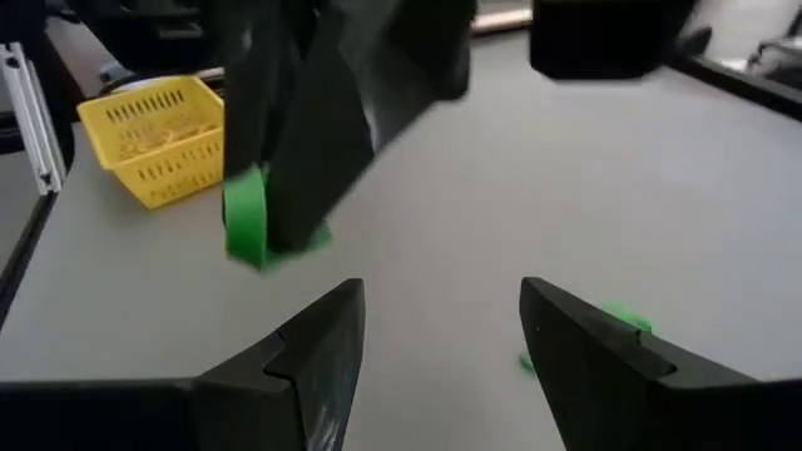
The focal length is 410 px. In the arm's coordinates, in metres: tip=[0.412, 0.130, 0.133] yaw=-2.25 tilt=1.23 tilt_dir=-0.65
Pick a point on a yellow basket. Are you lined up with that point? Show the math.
Yellow basket: at (154, 125)
Spot straight below the gripper: below the image
Gap right in the image ≈ -0.290 m
Gap up in the image ≈ 0.331 m
Image right, in the arm's axes = (cos(yaw), sin(yaw)) = (cos(-2.25), sin(-2.25)) = (-0.628, -0.778)
Image up, in the arm's axes = (-sin(yaw), cos(yaw)) = (0.778, -0.628)
Move = gap right * image right + gap up * image up = -0.290 * (-0.628, -0.778) + 0.331 * (0.778, -0.628) = (0.440, 0.018) m
New position = tip + move = (0.412, 0.130) + (0.440, 0.018) = (0.852, 0.148) m
Distance to move = sqrt(0.440^2 + 0.018^2) = 0.440 m
Lined up (within 0.02 m)? 0.440 >= 0.02, so no
